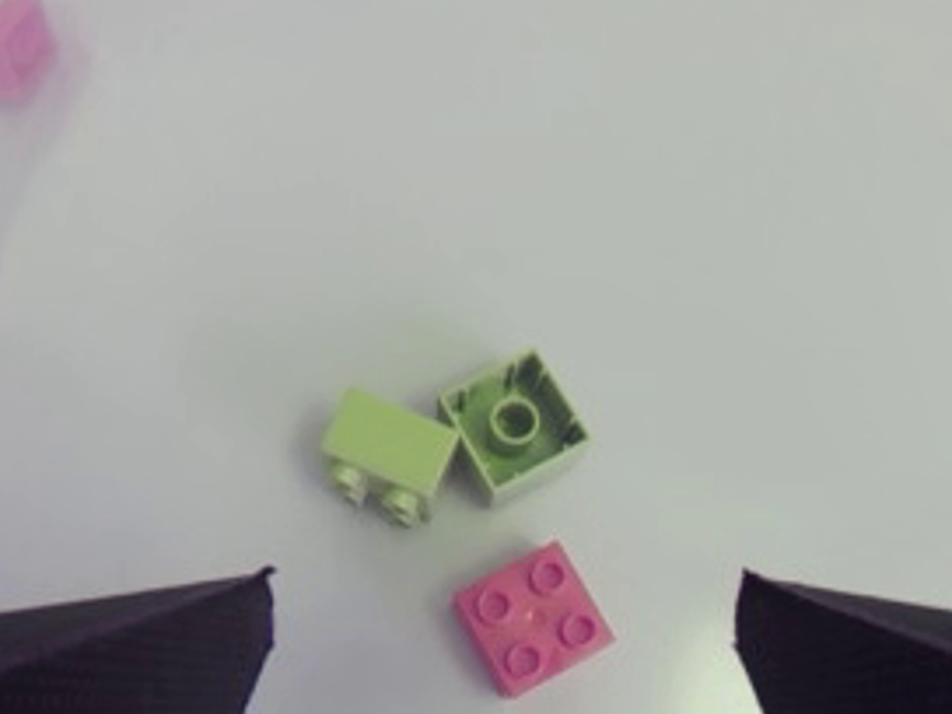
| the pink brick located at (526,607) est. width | 0.033 m |
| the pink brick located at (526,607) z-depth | 0.201 m |
